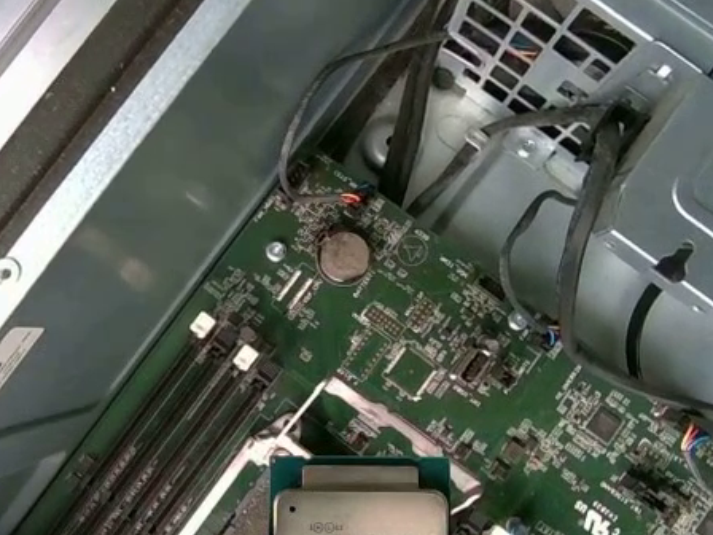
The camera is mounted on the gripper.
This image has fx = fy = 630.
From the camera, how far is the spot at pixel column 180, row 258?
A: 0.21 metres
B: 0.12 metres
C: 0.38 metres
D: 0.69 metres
A: 0.21 metres
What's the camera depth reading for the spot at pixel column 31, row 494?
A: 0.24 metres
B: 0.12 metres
A: 0.24 metres
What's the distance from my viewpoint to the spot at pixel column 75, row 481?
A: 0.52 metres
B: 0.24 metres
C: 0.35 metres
B: 0.24 metres
